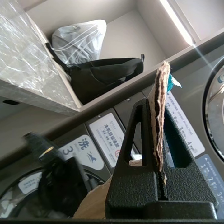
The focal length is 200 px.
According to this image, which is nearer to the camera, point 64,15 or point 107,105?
point 107,105

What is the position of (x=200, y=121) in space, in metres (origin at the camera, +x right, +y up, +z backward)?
(0.322, -0.033, -0.708)

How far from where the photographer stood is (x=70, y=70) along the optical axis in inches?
38.45

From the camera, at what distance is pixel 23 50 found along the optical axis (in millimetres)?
608

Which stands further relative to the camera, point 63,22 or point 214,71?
point 63,22

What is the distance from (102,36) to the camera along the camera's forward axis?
3.311 feet

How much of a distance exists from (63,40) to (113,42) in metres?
0.256

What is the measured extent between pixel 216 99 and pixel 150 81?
9.98 inches

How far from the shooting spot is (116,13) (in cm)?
114.6

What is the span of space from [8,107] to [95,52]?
1.563ft

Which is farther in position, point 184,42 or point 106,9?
point 106,9

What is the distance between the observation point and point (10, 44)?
0.527 metres

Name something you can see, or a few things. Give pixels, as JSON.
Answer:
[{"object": "scrap", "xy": [161, 80]}]

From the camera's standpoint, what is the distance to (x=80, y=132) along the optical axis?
31.73 inches

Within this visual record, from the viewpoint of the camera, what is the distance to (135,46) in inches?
41.98

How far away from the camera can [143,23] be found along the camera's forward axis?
3.552ft

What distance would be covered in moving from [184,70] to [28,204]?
0.792m

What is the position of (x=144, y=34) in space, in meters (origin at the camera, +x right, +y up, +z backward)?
(0.173, 0.417, -1.072)
